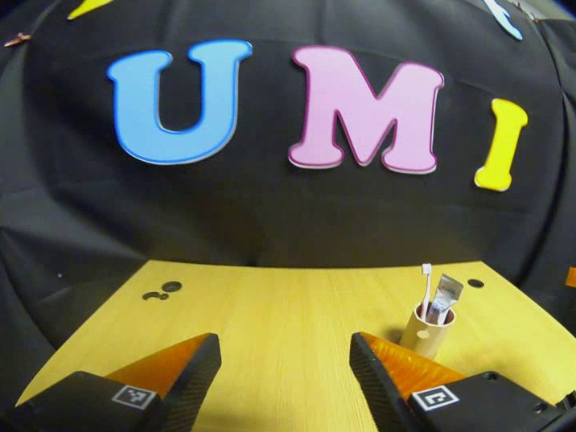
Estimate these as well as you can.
Operator: Check if the spot at pixel <263, 231> is closer to camera than the wooden desktop near <288, 307>. Reply YES or NO.
Robot: NO
Operator: Looking at this photo, would you say the beige cup near <422, 337> is nearer to the camera than the spot at pixel <345, 79>? Reply YES or NO.
Robot: YES
Operator: Distance of the spot at pixel <121, 203> from the lens? Use cm. Leave out the unit.
Robot: 53.4
Operator: What distance separates the beige cup near <422, 337> from the wooden desktop near <288, 307>? Use cm. Leave out the unit.
Robot: 28.3
